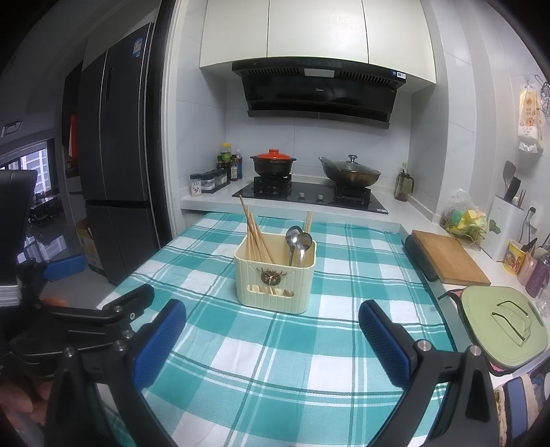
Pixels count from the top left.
With an aperture of 20 inches, is the gripper wide enough for the red-lidded pot located at column 272, row 163? Write 1 for yes and 0 for no.
1

Destination is the wooden cutting board located at column 442, row 246. Moving the red-lidded pot located at column 272, row 163 there: closer to the camera or farther from the camera?
closer

Which way, up or down in the image, would the red-lidded pot located at column 272, row 163 have to slide to end up at the cream utensil holder located at column 258, row 280?
down

To bring the red-lidded pot located at column 272, row 163 to the wooden cutting board located at column 442, row 246, is the motion to the right or to the left in the image?
right

Using the wrist camera's axes, express the position of the wooden cutting board located at column 442, row 246 relative to the cream utensil holder located at column 258, row 280 as left/right, up/down and forward/back distances. [inches]
right by 23.9 inches; up by 2.1 inches; forward by 5.5 inches

